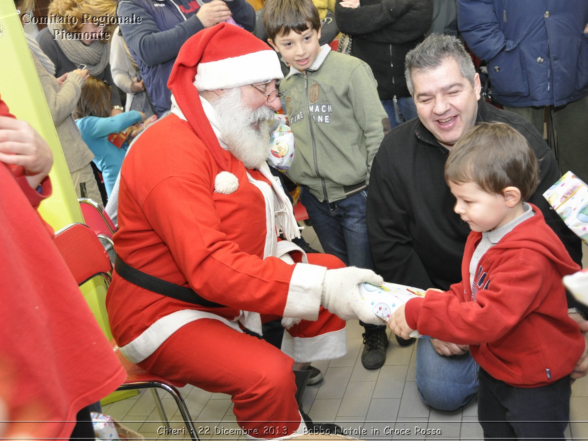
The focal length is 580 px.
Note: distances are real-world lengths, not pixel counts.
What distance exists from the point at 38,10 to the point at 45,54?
88.0 inches

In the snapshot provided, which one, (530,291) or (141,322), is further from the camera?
(141,322)

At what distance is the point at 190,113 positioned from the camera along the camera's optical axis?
247 cm

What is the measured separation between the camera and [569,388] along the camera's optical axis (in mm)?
2001

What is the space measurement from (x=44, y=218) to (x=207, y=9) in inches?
66.2

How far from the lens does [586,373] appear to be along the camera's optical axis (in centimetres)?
208

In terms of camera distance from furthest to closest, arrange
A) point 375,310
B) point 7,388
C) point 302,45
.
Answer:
point 302,45
point 375,310
point 7,388

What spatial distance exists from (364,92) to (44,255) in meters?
2.53

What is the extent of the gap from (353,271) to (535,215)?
0.68 meters

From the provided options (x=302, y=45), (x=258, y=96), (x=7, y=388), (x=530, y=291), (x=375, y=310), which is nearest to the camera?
(x=7, y=388)

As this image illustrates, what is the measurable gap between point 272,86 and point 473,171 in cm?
117

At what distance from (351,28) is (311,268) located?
107 inches

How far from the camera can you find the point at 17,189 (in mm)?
1246

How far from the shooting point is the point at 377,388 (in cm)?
309

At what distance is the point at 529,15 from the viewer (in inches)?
158

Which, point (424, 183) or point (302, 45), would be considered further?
point (302, 45)

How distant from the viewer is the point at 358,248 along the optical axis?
11.7ft

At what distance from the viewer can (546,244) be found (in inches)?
70.9

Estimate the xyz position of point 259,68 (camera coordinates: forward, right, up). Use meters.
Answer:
(2.57, -0.15, 0.67)

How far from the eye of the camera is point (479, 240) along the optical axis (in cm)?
206

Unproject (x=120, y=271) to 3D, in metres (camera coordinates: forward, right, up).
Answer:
(2.45, -0.73, -0.22)

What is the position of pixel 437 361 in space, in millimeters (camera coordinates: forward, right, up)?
(2751, 681, -673)

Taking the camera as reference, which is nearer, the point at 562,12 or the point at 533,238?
the point at 533,238
